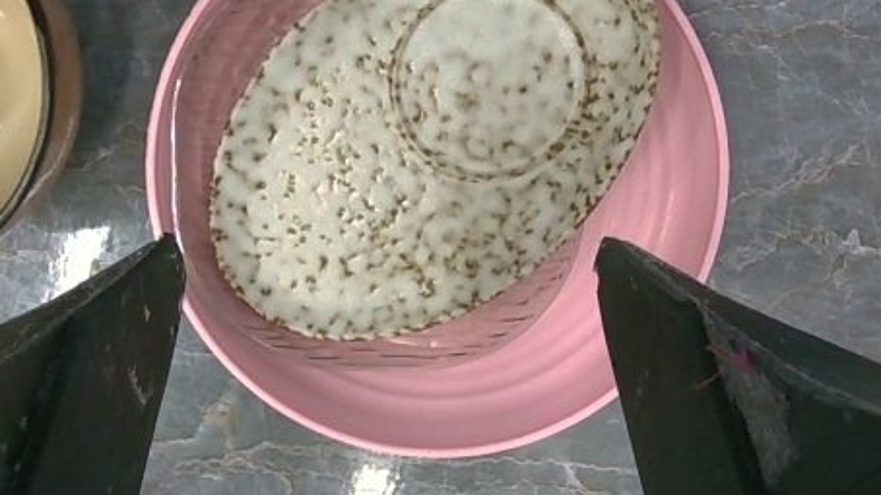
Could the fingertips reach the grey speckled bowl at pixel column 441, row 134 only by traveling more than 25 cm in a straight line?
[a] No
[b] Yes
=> [a] No
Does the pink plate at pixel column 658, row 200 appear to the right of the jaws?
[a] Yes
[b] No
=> [a] Yes
